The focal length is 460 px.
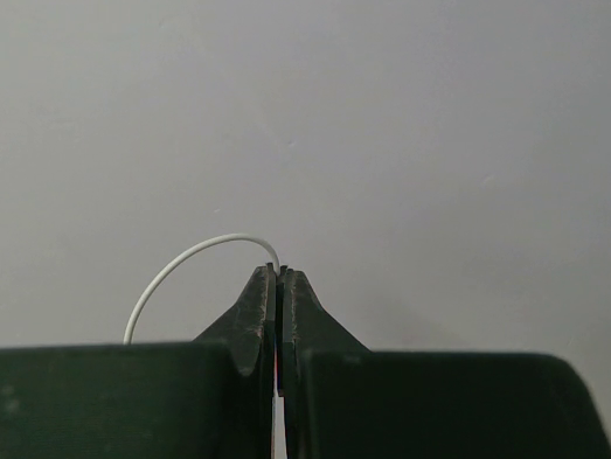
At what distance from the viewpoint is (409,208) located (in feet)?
0.706

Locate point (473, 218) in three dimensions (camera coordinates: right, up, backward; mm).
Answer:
(81, 5, -223)

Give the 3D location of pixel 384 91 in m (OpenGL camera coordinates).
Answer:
(0.033, 0.058, -0.194)

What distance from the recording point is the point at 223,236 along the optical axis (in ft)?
0.664

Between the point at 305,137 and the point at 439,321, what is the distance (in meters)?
0.121

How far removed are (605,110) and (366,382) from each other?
0.236 metres

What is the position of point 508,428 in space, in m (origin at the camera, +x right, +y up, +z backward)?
(0.014, -0.013, -0.031)

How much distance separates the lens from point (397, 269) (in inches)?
8.87

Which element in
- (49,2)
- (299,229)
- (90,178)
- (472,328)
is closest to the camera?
(49,2)

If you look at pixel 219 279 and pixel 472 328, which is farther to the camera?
pixel 472 328

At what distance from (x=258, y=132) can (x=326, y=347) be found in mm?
125

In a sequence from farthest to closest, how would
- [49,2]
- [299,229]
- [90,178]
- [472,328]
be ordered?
[472,328] > [299,229] > [90,178] > [49,2]

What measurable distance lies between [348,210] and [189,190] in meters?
0.071

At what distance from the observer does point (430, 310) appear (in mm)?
237

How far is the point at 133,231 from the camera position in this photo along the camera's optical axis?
0.641 feet

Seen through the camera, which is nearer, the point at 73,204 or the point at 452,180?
the point at 73,204

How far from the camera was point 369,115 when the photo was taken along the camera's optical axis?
0.196 metres

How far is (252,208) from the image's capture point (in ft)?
0.661

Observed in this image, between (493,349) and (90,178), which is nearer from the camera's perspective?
(90,178)

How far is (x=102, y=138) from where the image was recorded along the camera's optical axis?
18.0cm

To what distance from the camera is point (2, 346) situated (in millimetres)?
201

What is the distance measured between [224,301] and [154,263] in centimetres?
3.7

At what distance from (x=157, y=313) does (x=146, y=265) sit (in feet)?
0.081
